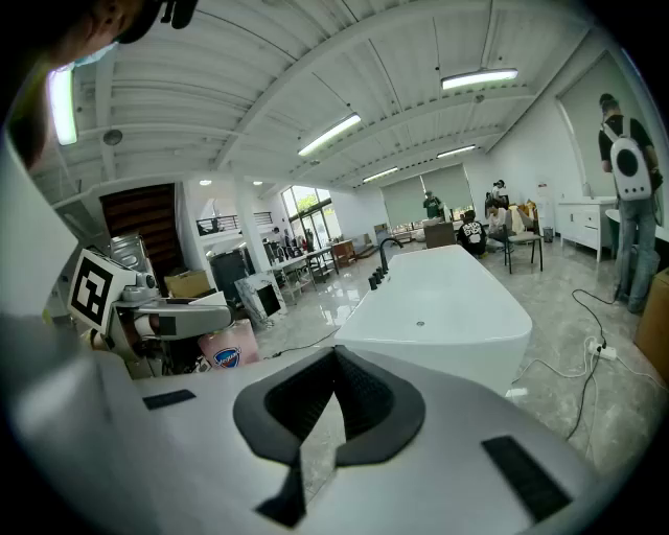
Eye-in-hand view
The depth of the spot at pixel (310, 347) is 4.9 feet.
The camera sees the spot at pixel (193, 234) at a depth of 6.2 feet.
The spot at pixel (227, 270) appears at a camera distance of 7.7 feet.
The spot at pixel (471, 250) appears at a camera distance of 7.5 feet.
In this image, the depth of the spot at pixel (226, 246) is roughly 23.3 feet.
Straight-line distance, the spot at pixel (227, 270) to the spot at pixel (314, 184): 11.1 feet.
